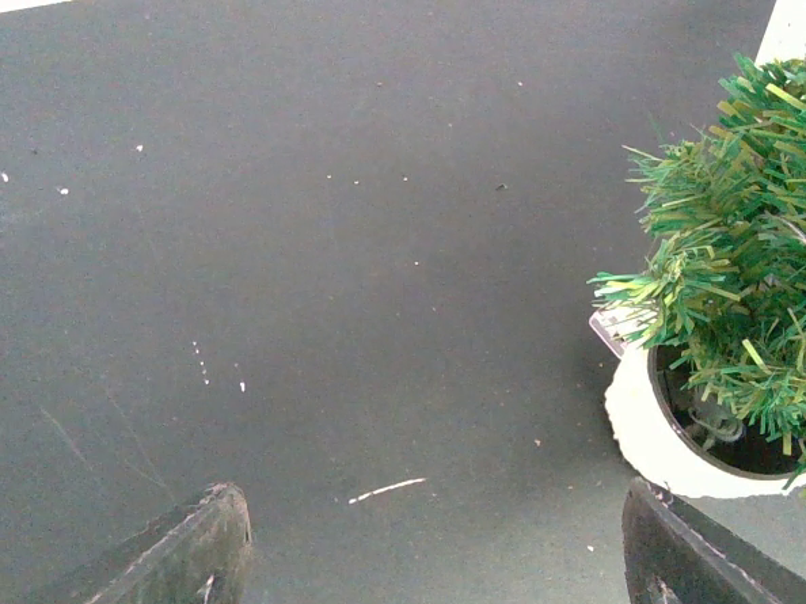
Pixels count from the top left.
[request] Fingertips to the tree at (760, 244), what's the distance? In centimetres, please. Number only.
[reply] 16.4
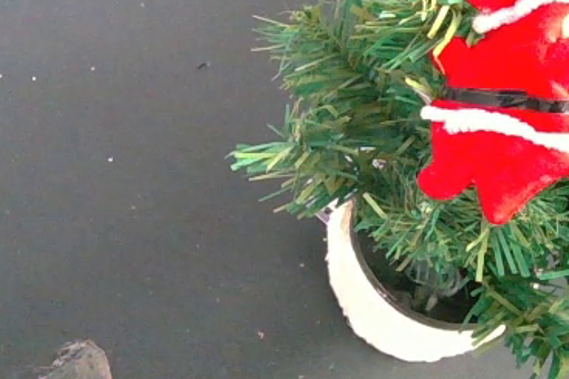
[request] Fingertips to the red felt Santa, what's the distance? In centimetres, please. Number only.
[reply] 6.8
